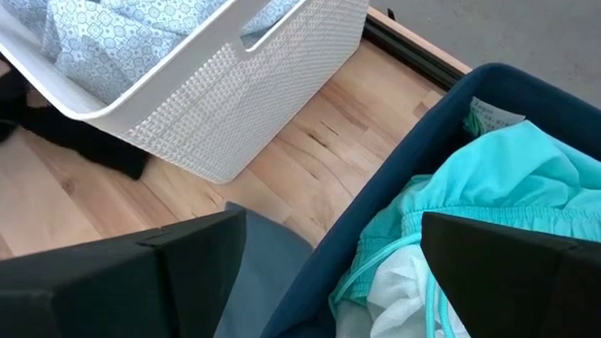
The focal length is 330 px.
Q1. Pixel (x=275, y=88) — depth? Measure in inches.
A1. ~12.2 in

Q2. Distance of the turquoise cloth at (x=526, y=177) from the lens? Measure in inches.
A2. ~9.3 in

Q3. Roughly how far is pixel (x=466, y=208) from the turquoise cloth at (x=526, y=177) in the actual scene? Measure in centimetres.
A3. ~4.7 cm

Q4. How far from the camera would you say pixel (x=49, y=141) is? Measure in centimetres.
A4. ~44.1 cm

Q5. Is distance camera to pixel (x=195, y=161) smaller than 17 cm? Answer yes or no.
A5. No

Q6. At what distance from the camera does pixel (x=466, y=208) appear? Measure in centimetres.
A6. ~24.4 cm

